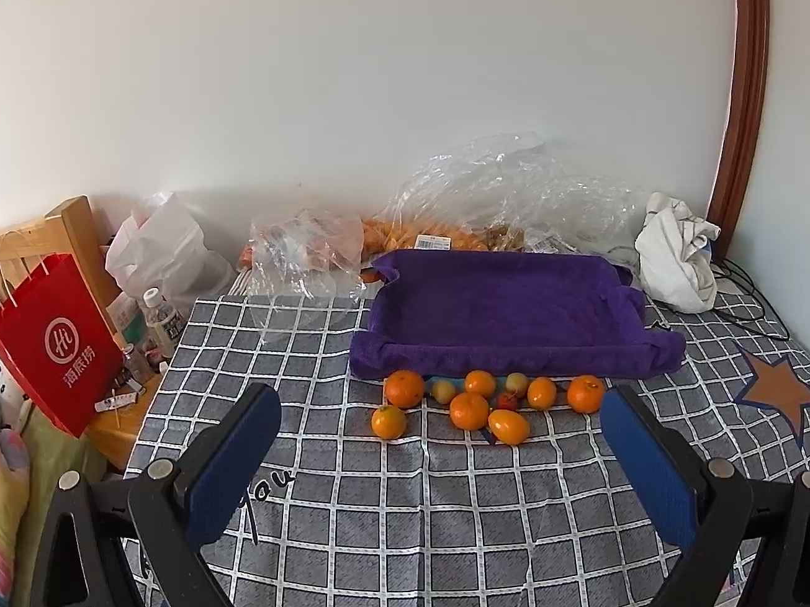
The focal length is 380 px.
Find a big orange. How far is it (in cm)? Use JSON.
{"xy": [404, 385], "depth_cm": 37.3}
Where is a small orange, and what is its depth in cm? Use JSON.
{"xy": [470, 408], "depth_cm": 35.3}
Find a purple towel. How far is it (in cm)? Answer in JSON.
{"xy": [449, 313], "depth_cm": 50.3}
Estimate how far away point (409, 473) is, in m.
0.316
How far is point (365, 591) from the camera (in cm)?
22.0
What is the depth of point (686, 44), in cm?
51.9
